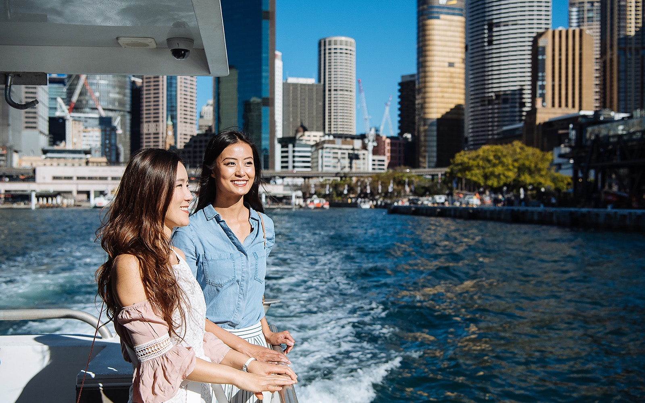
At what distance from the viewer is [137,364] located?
6.77 ft

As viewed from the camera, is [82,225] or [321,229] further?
[82,225]

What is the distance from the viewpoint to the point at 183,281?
85.7 inches

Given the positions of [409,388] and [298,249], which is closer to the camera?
[409,388]

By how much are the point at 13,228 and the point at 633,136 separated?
50.1 metres

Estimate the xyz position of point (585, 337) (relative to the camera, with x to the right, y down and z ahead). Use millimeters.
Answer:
(4244, 2195, 8320)

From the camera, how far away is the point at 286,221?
2041 inches

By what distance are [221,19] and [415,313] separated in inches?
320

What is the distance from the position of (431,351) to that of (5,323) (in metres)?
7.55

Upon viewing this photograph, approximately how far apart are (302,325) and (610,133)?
42.8 meters

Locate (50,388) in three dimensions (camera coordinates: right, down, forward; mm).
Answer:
(-1792, 1234, 3408)

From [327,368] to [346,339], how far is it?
1372 mm

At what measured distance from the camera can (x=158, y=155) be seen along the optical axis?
7.18 ft

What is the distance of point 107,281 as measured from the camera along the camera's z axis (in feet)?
7.03

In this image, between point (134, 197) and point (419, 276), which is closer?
point (134, 197)

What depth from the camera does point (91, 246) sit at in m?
25.3

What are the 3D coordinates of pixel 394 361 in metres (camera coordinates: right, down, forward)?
(1.00, 2.22, 7.19)

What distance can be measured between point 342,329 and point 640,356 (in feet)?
14.5

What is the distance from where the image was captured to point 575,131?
170 ft

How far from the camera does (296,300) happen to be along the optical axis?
429 inches

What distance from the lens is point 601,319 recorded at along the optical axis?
9.58 meters

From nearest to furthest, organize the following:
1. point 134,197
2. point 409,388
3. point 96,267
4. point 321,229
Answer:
1. point 134,197
2. point 409,388
3. point 96,267
4. point 321,229

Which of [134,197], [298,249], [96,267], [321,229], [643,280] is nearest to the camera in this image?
[134,197]
